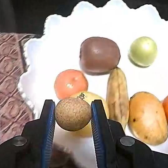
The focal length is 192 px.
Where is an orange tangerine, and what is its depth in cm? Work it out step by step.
Pixel: (71, 83)
Edges: (54, 89), (85, 77)
Span in pixels = √((85 − 54)² + (89 − 77)²) = 33 px
Real span ≈ 4.4 cm
Distance = focal length × real span / span in pixels = 192 × 4.4 / 33 = 25.6 cm
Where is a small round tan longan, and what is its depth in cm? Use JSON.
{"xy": [72, 114], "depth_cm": 11.2}
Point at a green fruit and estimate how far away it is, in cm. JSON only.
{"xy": [142, 51], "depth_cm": 28.4}
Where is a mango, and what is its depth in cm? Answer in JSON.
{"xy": [148, 117], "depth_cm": 21.5}
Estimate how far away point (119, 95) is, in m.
0.241
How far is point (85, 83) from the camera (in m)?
0.250
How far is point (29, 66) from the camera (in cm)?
24.1
